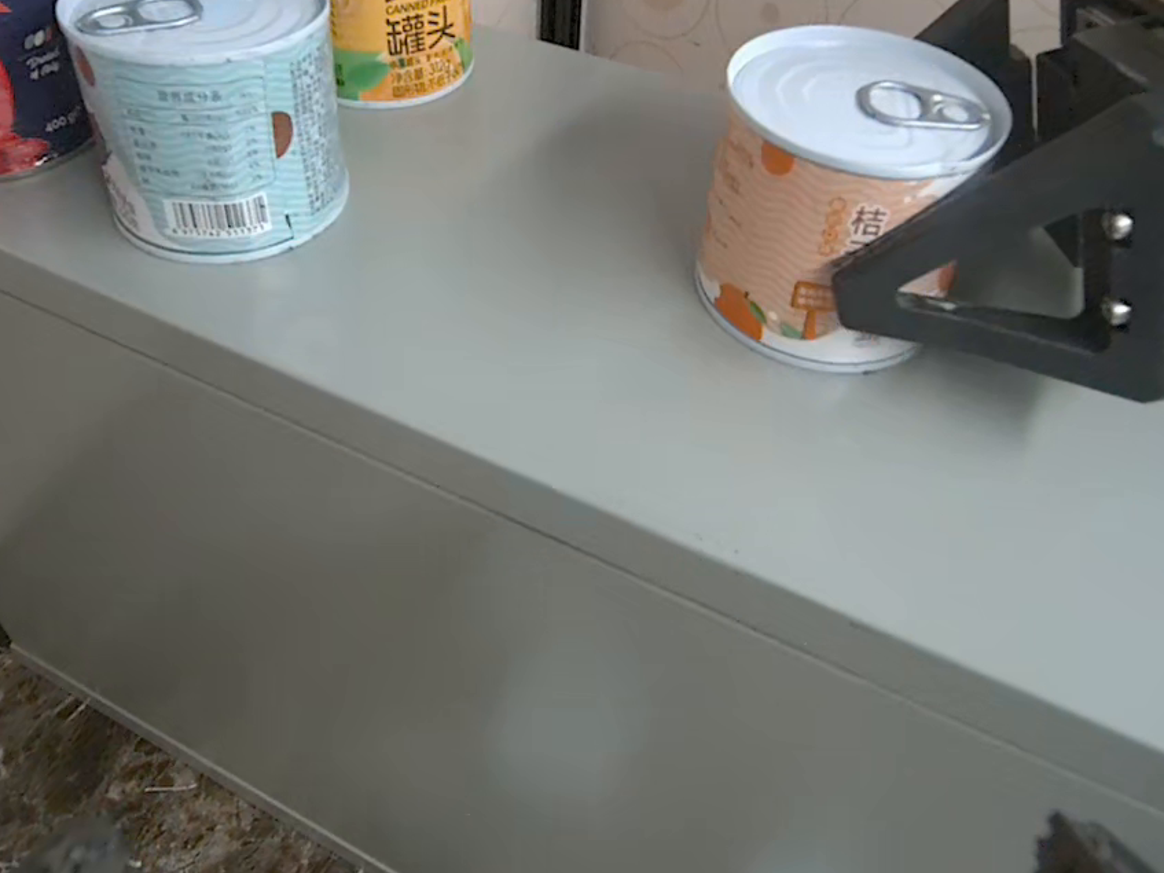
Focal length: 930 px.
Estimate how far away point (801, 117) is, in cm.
23.4
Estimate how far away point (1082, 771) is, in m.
0.201
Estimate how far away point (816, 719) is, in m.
0.233
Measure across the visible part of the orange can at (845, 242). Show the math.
Physical span ≈ 9.4 cm
Edge pixels: (826, 370), (879, 31)
Span in pixels = √((879 − 826)² + (370 − 31)²) = 343 px
